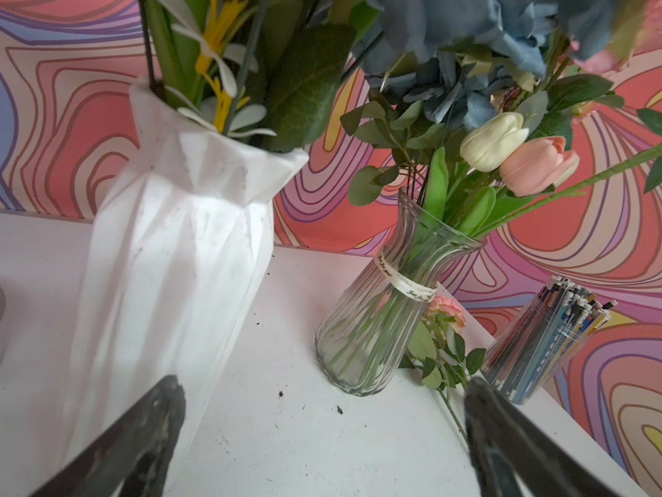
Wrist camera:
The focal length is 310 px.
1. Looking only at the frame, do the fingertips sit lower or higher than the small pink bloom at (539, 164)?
Lower
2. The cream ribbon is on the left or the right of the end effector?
Right
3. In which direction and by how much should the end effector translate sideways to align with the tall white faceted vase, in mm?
Left: 51mm
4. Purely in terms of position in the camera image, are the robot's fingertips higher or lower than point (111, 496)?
Higher
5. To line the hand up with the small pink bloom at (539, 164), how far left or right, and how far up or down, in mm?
Right: 154mm, up: 24mm
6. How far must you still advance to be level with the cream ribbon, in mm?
Around 182mm
